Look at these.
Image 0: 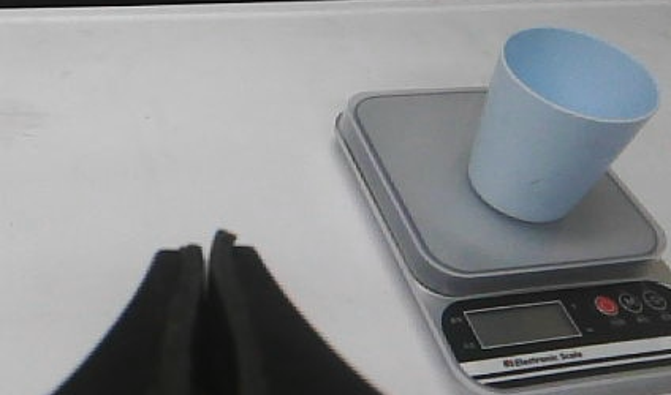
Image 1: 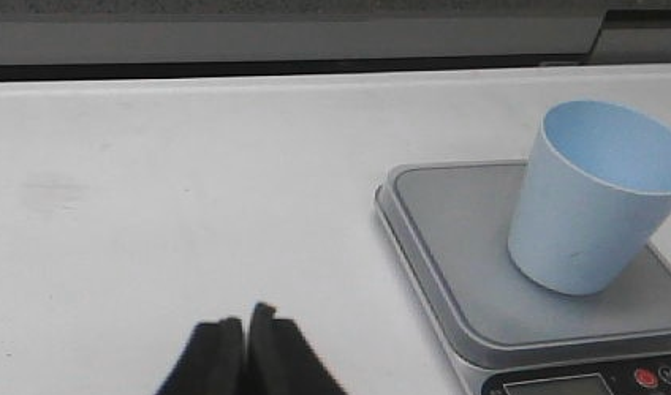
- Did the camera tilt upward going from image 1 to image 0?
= no
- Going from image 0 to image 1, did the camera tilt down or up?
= up
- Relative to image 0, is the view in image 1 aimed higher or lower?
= higher
